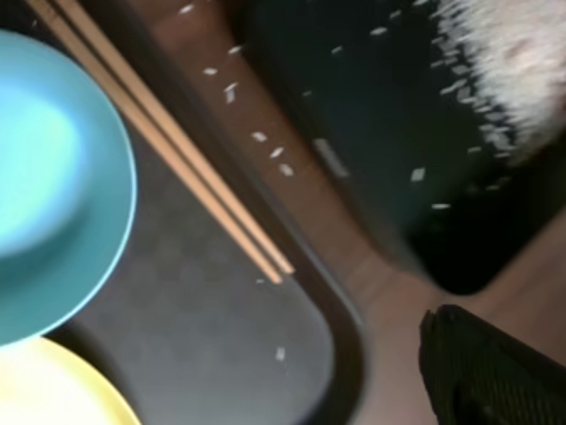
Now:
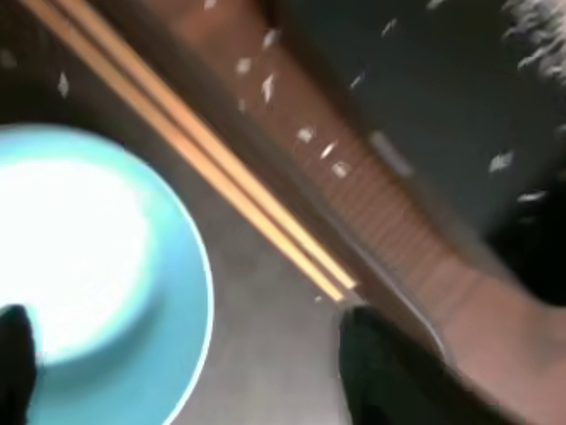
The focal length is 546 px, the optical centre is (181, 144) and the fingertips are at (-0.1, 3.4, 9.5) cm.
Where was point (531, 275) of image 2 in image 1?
[437, 272]
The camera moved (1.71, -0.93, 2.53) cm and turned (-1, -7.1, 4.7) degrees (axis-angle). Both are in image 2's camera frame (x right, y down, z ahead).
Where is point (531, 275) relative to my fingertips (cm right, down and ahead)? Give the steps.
In image 1: (437, 272)
Lens distortion: small
With the camera's turn undone = (437, 272) rotated by (1, 7.1, -4.7) degrees = (534, 245)
Disparity in y = 245 - 275 = -30 px
Pixels from centre = 245 - 144 = 101 px
Depth = (focal length × move down - pixels from centre × move ahead) / disparity = (546 × (-0.93) - 101 × 2.53) / (-30) = (-507.78 - 255.53) / (-30) = -763.31 / (-30) = 25.4 cm
Right of the camera ≈ 16.5 cm
Down from the camera ≈ 6.2 cm
Offset = (right, down, depth) - fingertips = (16.5, 6.2, 25.4) - (-0.1, 3.4, 9.5) = (16.6, 2.8, 15.9) cm
If I closed now, would that point be between the fingertips? no
